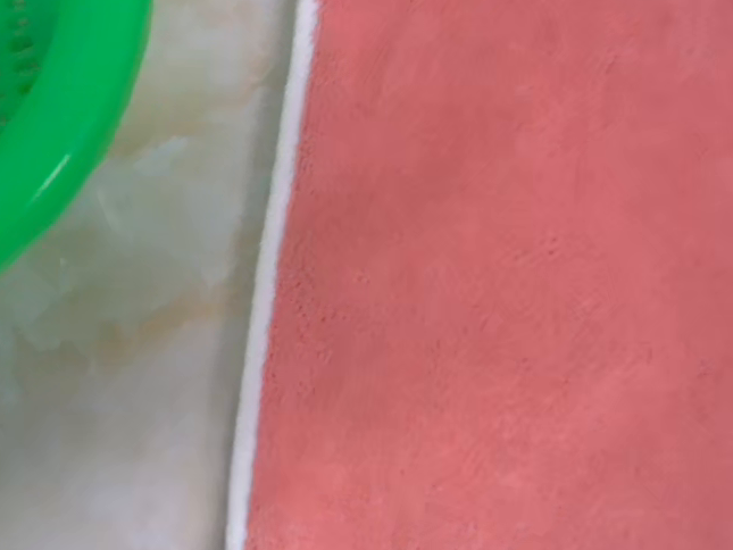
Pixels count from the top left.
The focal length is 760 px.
I'd like to know the distance between the spot at pixel <275, 432> and the spot at pixel <626, 2>.
a. 0.147 metres b. 0.097 metres c. 0.332 metres d. 0.221 metres
a
I'd like to know the distance between the spot at pixel <309, 121> and the spot at pixel <391, 361>.
a. 0.510 metres b. 0.066 metres c. 0.131 metres d. 0.258 metres
b
I'd like to know the distance between the spot at pixel <441, 310> and the spot at pixel <727, 528>.
a. 0.049 metres b. 0.080 metres
b
Guess how far the spot at pixel <35, 230> is from the lens.
a. 0.121 metres b. 0.066 metres
a
What's the camera depth reading for the spot at pixel <441, 310>?
a. 0.216 metres b. 0.325 metres
a
How far back from the lens is the spot at pixel <275, 432>?
a. 0.210 metres b. 0.367 metres
a
Checking: how far is the spot at pixel <626, 2> from my camera right now?
a. 0.589 metres b. 0.228 metres c. 0.142 metres d. 0.367 metres
b
Give me the depth of the spot at pixel <309, 121>.
a. 0.094 metres b. 0.218 metres c. 0.143 metres
b
